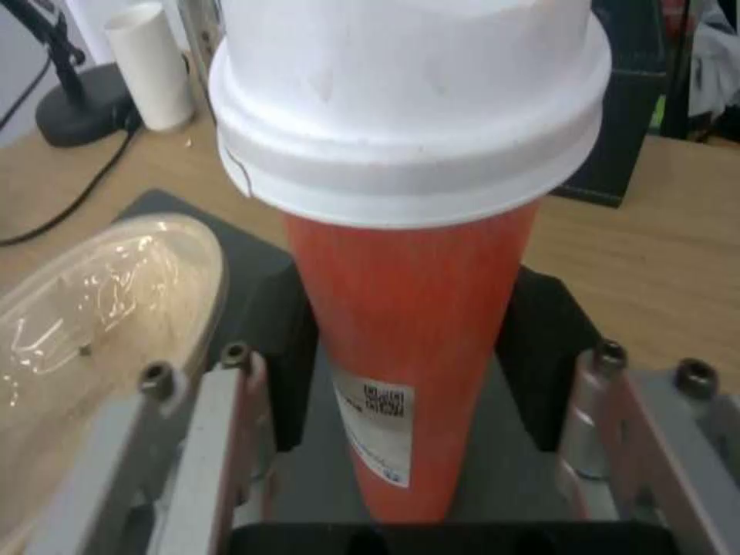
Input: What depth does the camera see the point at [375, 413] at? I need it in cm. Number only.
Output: 11
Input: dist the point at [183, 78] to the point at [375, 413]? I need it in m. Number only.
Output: 0.48
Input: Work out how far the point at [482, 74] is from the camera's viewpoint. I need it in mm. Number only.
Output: 52
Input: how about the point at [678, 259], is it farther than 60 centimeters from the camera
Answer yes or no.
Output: no
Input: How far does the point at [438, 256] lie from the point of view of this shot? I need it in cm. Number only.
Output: 7
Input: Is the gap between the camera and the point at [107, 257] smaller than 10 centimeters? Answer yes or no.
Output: no
